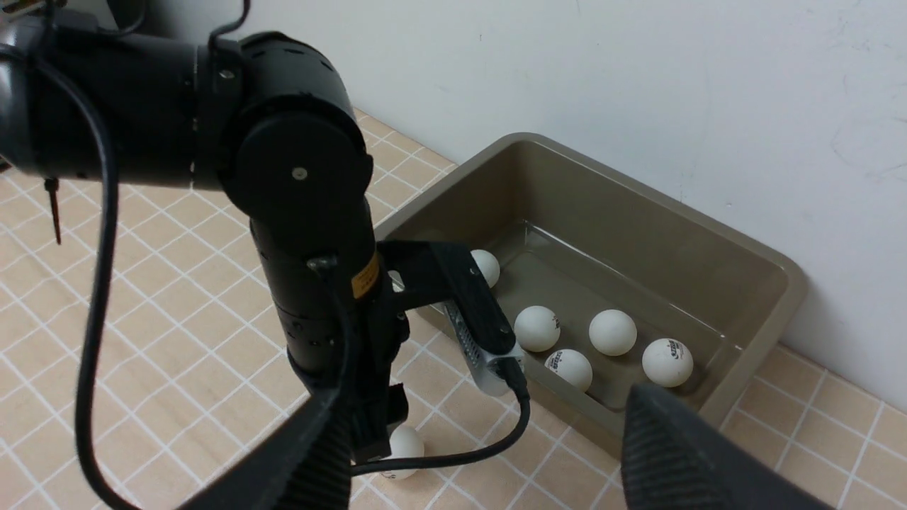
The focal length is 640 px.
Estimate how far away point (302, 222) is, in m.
0.260
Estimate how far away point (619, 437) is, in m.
0.416
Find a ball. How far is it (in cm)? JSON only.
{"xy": [666, 356], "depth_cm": 52.2}
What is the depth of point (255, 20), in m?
0.872
